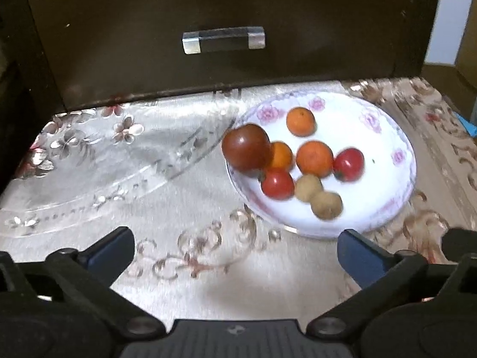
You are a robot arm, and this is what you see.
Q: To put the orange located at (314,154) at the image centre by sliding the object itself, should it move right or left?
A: Left.
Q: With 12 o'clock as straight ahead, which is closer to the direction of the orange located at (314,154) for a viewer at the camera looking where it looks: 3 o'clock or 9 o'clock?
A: 3 o'clock.
